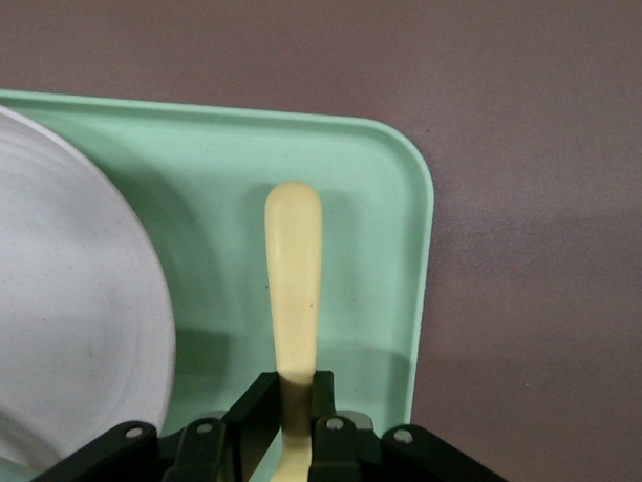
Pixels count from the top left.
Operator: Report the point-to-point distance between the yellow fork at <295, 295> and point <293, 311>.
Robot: 6mm
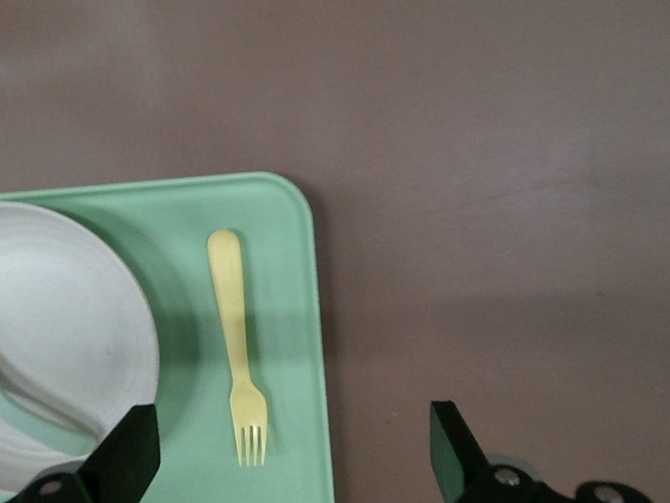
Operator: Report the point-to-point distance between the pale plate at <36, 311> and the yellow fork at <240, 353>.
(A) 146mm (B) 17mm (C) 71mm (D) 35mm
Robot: (A)
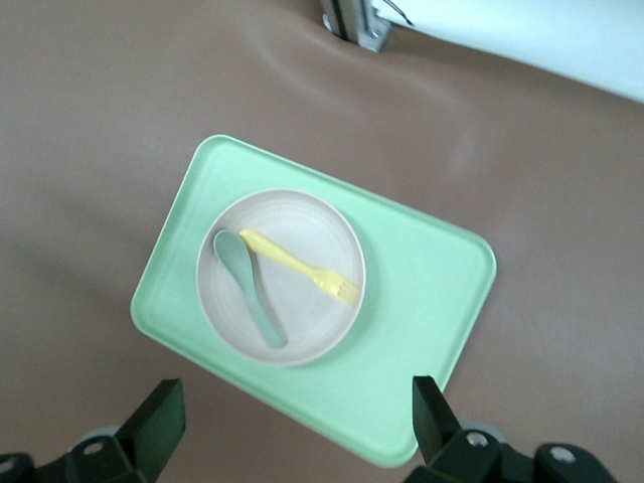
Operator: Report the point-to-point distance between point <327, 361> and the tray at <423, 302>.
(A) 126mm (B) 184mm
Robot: (A)
